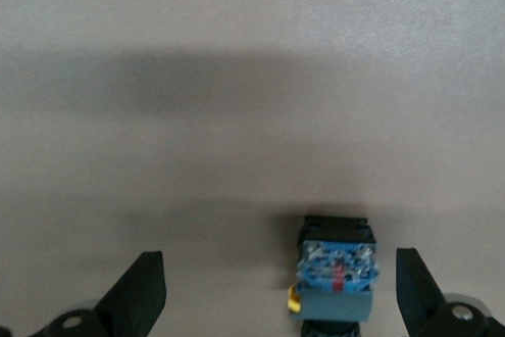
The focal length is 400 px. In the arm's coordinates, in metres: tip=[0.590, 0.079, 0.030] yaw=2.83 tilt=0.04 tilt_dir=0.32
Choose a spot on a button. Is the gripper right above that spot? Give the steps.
Button: pixel (334, 275)
Spot straight below the gripper: (286, 222)
Error right in the picture ≈ 0.022 m
Error up in the picture ≈ -0.014 m
Picture right, in the arm's axes = (cos(yaw), sin(yaw)) = (cos(2.83), sin(2.83)) = (-0.952, 0.307)
Picture up, in the arm's axes = (-sin(yaw), cos(yaw)) = (-0.307, -0.952)
Move = error right × picture right + error up × picture up = 0.022 × (-0.952, 0.307) + (-0.014) × (-0.307, -0.952) = (-0.017, 0.020) m
Goal = tip + move = (0.590, 0.079) + (-0.017, 0.020) = (0.573, 0.099) m
Distance to move = √((-0.017)² + 0.020²) = 0.026 m
Lined up (within 0.02 m)? 0.026 ≥ 0.02, so no
